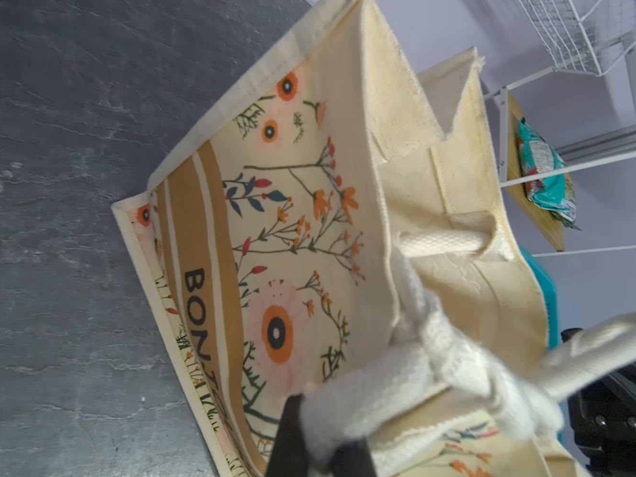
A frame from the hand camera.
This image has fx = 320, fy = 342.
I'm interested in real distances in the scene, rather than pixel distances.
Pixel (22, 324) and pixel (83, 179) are thirteen centimetres apart.
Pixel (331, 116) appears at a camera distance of twelve centimetres.
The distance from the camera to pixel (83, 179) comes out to thirty centimetres.
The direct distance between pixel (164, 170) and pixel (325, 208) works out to fifteen centimetres.
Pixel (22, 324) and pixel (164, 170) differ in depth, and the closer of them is pixel (164, 170).
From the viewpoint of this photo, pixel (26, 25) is twenty-eight centimetres away.
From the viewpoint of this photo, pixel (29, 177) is twenty-seven centimetres away.
